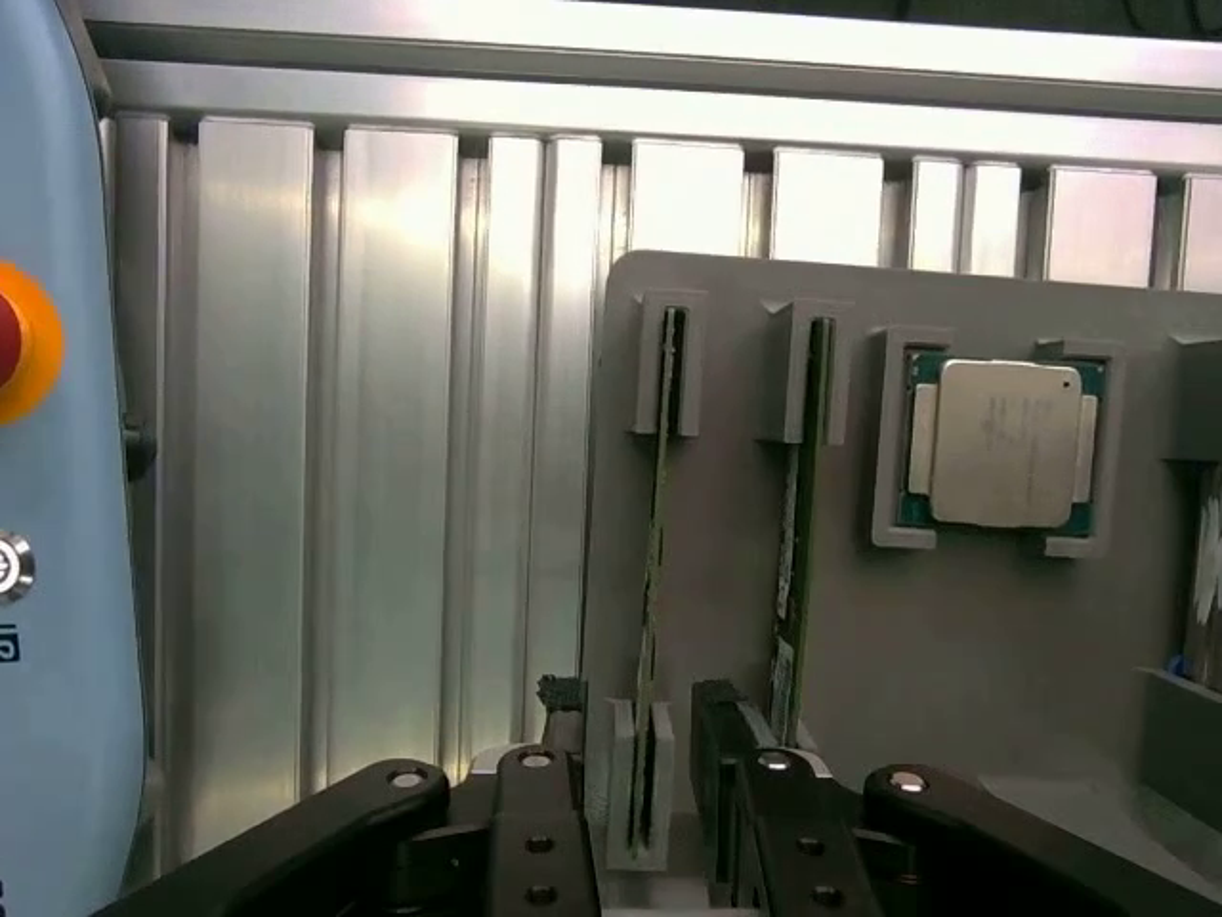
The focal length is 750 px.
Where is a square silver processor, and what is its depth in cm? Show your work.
Pixel: (1007, 415)
Opposite edges: (1003, 526), (1010, 362)
Size in the image = √((1010 - 1003)² + (526 - 362)²) = 164 px
Real size ≈ 4.3 cm
Distance from the camera = focal length × real size / size in the image = 750 × 4.3 / 164 = 19.7 cm
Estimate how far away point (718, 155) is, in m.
0.21
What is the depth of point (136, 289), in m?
0.20
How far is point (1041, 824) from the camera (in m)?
0.09
